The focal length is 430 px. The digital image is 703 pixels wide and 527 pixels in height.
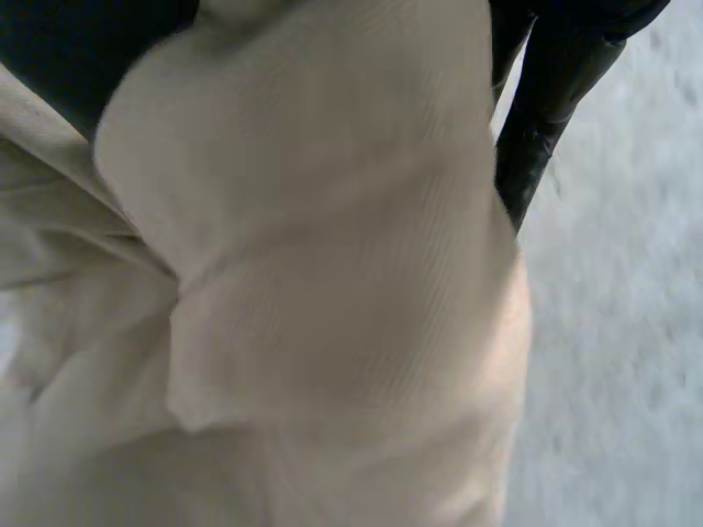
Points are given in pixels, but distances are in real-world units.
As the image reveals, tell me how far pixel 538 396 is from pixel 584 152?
27.8 cm

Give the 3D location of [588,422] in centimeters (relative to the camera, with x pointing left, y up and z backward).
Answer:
(-23.6, -15.9, -42.1)

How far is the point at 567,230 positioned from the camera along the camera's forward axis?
0.468 m

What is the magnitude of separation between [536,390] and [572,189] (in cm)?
22.3

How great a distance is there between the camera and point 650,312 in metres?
0.447

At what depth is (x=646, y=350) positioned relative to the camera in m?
0.438

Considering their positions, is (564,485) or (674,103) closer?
(564,485)

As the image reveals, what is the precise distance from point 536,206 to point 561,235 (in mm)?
41

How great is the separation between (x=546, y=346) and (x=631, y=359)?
8.7 cm

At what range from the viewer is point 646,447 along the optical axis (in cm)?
41.6

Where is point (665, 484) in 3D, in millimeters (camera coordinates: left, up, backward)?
(-302, -214, -409)

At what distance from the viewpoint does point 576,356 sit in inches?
17.16

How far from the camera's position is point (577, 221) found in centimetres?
47.0

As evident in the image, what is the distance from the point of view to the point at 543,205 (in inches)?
18.64

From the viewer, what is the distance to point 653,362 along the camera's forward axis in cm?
43.5

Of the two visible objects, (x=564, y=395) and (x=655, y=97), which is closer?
(x=564, y=395)

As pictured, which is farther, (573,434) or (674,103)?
(674,103)

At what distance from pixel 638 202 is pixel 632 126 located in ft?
0.305

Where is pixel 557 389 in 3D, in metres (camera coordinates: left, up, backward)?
(-0.209, -0.129, -0.428)

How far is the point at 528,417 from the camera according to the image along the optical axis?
421 mm

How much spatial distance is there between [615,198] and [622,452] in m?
0.265
